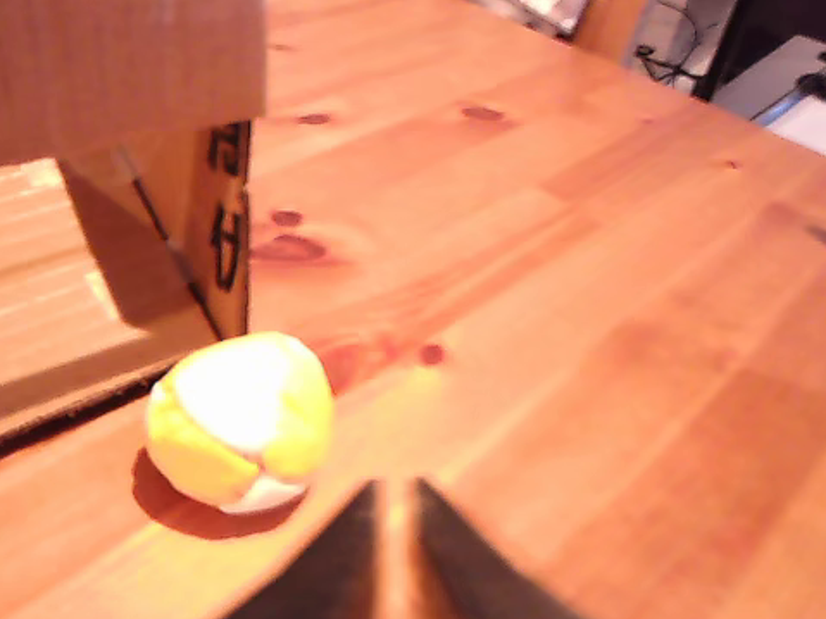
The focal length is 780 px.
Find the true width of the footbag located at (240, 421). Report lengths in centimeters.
Around 5.8 cm.

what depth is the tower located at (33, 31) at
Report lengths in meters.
Around 0.180 m.

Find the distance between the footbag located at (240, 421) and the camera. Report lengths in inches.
Around 8.7 in.

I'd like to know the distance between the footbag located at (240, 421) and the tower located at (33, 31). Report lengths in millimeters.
Around 111 mm.

